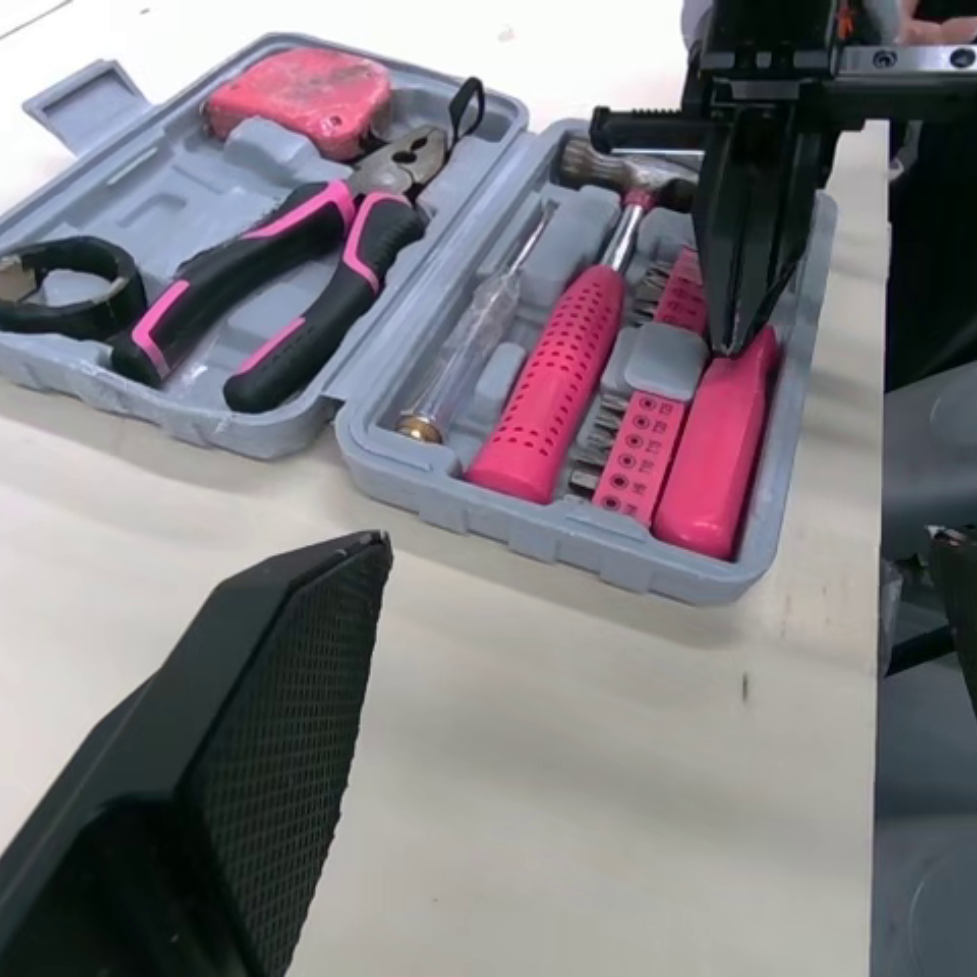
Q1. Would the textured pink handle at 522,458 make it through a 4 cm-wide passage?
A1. Yes.

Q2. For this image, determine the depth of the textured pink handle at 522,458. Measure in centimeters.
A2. 21 cm.

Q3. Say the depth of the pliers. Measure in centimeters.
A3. 26 cm.

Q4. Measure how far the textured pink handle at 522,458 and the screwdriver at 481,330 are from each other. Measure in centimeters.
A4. 6 cm.

